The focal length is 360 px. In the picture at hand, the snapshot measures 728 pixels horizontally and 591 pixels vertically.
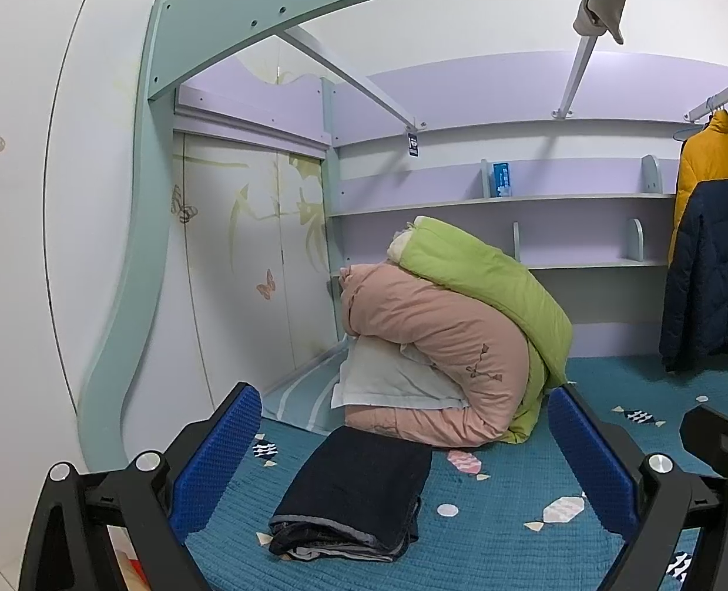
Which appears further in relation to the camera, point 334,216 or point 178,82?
point 334,216

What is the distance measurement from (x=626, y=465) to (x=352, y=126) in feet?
4.990

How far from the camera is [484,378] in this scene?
788 millimetres

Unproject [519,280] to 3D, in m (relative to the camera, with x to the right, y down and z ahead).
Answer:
(0.433, -0.042, 0.946)

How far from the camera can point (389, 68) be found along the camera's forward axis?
1.283 meters

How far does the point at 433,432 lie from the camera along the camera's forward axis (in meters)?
0.822

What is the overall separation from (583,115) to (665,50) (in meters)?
0.541

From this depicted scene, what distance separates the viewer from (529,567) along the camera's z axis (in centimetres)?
42.8

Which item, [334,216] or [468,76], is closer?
[468,76]

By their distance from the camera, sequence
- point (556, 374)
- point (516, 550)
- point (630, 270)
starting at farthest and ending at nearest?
point (630, 270) > point (556, 374) > point (516, 550)

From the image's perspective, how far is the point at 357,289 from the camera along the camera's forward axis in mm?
960

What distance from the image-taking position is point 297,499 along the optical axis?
564 mm

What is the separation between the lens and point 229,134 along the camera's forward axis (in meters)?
0.921

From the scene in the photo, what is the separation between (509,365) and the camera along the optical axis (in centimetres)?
78.8

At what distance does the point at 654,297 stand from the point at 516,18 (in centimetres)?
123.5

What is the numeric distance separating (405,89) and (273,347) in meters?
1.088

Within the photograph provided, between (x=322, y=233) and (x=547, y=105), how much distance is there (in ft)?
3.316

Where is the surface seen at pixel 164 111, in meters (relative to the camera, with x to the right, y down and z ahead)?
(-0.490, -0.427, 0.683)

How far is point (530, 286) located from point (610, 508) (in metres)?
0.988

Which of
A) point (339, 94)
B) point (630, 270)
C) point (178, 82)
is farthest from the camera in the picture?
point (339, 94)

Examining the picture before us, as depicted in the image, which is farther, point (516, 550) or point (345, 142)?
point (345, 142)

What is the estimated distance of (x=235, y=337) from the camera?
1.004m

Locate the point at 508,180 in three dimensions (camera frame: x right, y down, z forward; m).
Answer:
(0.502, -0.407, 1.152)
